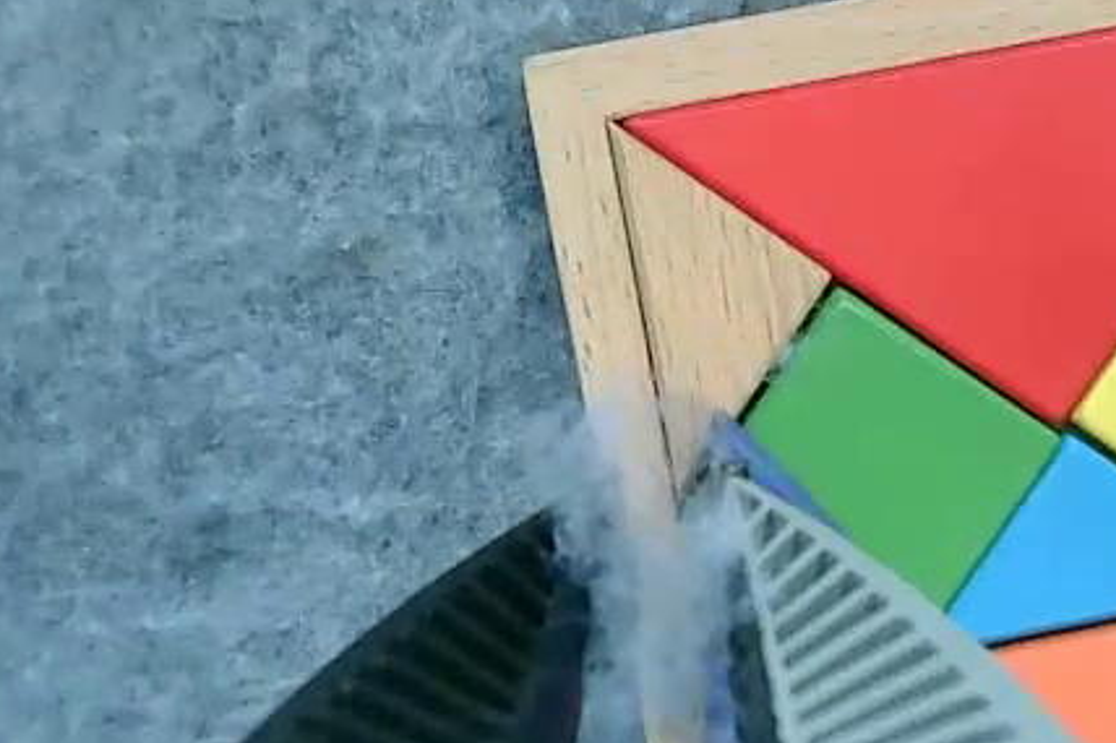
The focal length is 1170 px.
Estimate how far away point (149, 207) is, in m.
0.15
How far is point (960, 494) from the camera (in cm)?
15.0
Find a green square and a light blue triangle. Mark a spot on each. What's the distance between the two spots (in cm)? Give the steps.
Green square: pixel (908, 449), depth ≈ 15.0 cm
Light blue triangle: pixel (1093, 548), depth ≈ 15.1 cm
Difference across the image ≈ 2.7 cm
Depth difference = 15.1 − 15.0 = 0.1 cm
Total distance = √(difference across the image² + depth difference²) = √(2.7² + 0.1²) = 2.7 cm
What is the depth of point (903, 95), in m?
0.15
